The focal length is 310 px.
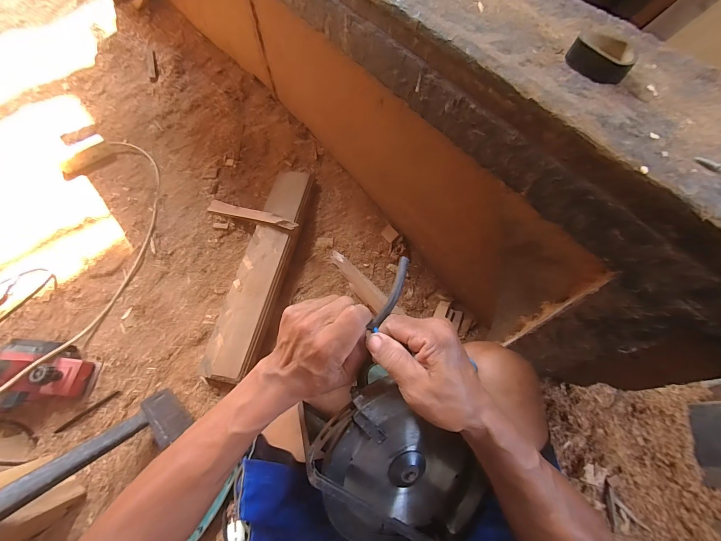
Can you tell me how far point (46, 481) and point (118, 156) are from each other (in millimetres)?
983

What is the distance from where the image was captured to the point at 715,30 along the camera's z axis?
50.8cm

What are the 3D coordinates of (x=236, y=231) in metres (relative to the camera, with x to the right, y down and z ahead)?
(-0.375, -0.118, 0.924)

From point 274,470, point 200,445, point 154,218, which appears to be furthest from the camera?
point 154,218

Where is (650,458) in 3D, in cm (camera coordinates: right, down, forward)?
(58.3, 37.8, 61.6)

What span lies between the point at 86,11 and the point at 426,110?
7.035ft

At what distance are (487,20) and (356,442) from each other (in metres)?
0.436

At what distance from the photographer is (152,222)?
93.7cm

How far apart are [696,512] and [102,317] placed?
1358 mm

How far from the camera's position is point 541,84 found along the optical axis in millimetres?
255

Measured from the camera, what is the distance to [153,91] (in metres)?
1.242

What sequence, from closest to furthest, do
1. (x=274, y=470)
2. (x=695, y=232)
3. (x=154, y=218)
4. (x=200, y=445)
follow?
(x=695, y=232) → (x=200, y=445) → (x=274, y=470) → (x=154, y=218)

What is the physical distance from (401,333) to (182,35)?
67.07 inches

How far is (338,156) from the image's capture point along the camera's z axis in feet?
3.119

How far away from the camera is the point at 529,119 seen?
26.5 cm

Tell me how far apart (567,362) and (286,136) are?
39.06 inches

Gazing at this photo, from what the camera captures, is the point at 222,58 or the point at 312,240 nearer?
the point at 312,240

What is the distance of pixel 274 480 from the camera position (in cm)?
38.8

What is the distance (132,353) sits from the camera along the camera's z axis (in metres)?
0.757

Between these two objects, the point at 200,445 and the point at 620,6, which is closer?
the point at 200,445

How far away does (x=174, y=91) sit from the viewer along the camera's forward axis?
48.40 inches

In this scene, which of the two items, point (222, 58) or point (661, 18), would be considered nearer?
point (661, 18)

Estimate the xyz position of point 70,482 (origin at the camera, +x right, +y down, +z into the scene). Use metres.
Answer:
(-0.574, 0.420, 0.607)
